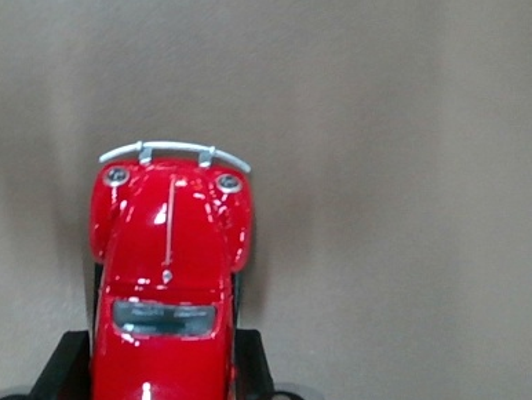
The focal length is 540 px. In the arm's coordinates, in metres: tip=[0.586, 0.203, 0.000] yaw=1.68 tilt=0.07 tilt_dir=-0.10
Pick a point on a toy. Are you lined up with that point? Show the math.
Toy: pixel (163, 331)
Where the gripper would land: (160, 359)
Error right in the picture ≈ 0.003 m
Error up in the picture ≈ 0.022 m
Picture right, in the arm's axes = (cos(yaw), sin(yaw)) = (cos(1.68), sin(1.68)) = (-0.109, 0.994)
Picture up, in the arm's axes = (-sin(yaw), cos(yaw)) = (-0.994, -0.109)
Move = error right · picture right + error up · picture up = 0.003 · (-0.109, 0.994) + 0.022 · (-0.994, -0.109) = (-0.022, 0.001) m
New position = tip + move = (0.586, 0.203) + (-0.022, 0.001) = (0.564, 0.204) m
Distance to move = √((-0.022)² + 0.001²) = 0.022 m
Lined up (within 0.02 m)? 0.022 ≥ 0.02, so no
